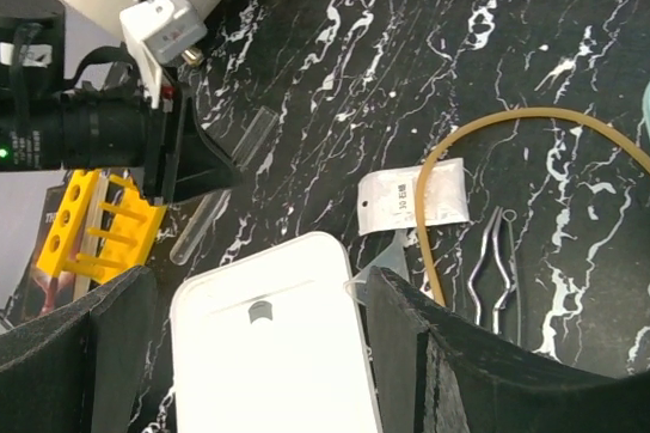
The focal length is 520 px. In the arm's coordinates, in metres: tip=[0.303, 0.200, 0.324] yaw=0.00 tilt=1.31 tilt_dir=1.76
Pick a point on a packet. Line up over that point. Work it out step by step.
Packet: at (410, 196)
Spot straight below the gripper: (506, 362)
Offset right in the picture ≈ -0.054 m
Offset up in the picture ≈ 0.142 m
Picture right, in the arm's axes = (cos(yaw), sin(yaw)) = (cos(0.00), sin(0.00)) = (1.000, 0.000)
Picture up, in the arm's axes = (-sin(yaw), cos(yaw)) = (0.000, 1.000)
Move = offset right · picture right + offset up · picture up = -0.054 · (1.000, 0.000) + 0.142 · (0.000, 1.000) = (-0.054, 0.142) m
Target = tip + move = (0.303, 0.200) + (-0.054, 0.142) = (0.249, 0.342) m
Length of the move = √((-0.054)² + 0.142²) = 0.152 m
Lined up to begin with (within 0.02 m)? 0.152 ≥ 0.02, so no
